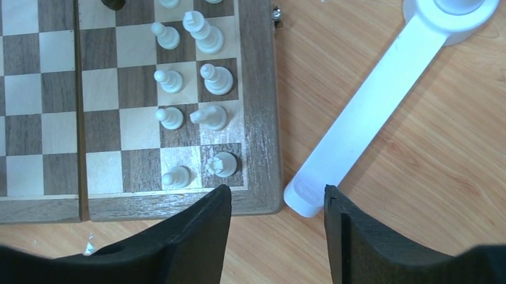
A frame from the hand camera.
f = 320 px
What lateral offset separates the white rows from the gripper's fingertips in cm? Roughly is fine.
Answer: 8 left
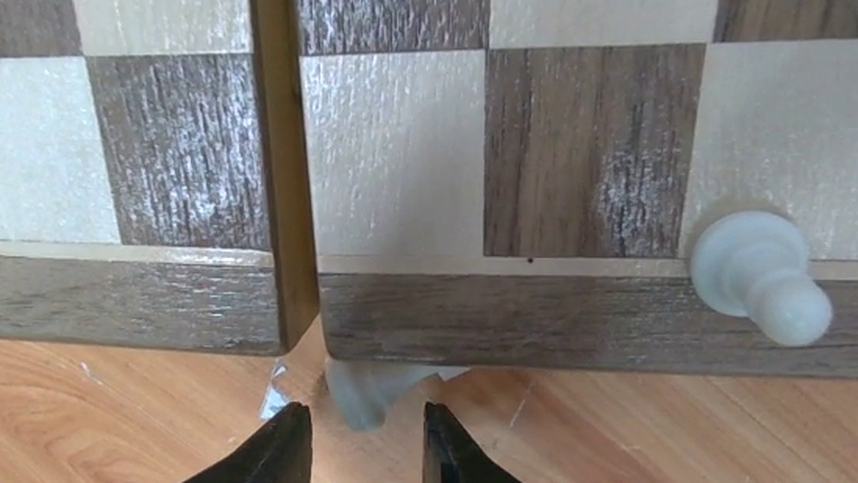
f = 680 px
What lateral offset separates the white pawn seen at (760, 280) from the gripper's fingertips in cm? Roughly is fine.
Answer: 5 right
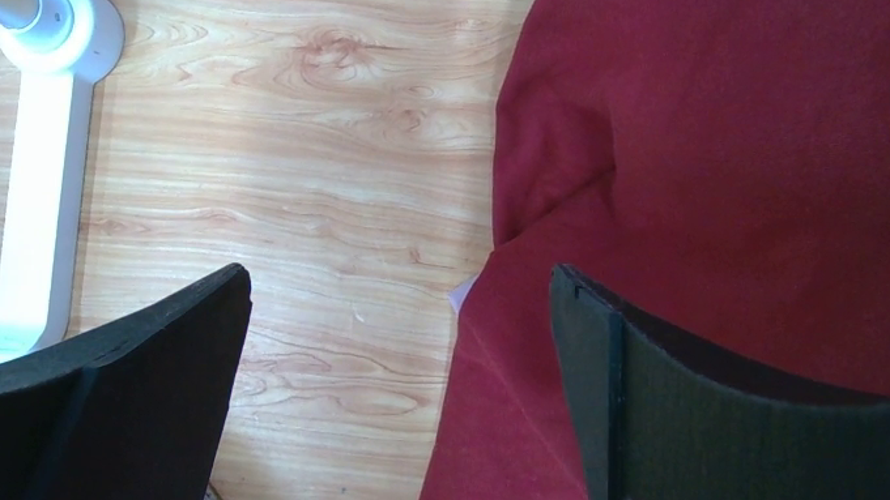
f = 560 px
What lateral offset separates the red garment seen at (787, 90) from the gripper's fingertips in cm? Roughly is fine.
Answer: 11 right
